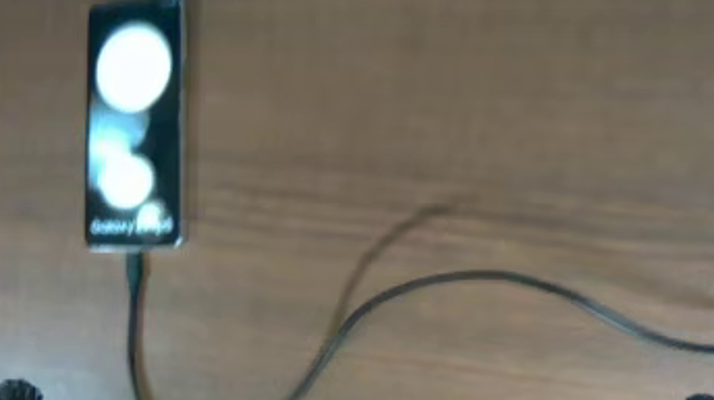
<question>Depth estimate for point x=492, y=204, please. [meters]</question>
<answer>It's roughly 0.381 meters from the lens.</answer>
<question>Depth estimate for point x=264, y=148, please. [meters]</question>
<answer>It's roughly 0.420 meters from the lens.</answer>
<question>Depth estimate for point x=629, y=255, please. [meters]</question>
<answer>It's roughly 0.360 meters from the lens.</answer>
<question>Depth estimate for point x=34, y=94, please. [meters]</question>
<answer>It's roughly 0.470 meters from the lens.</answer>
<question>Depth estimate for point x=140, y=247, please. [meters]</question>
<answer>It's roughly 0.433 meters from the lens.</answer>
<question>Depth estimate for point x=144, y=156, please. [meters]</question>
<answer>It's roughly 0.436 meters from the lens.</answer>
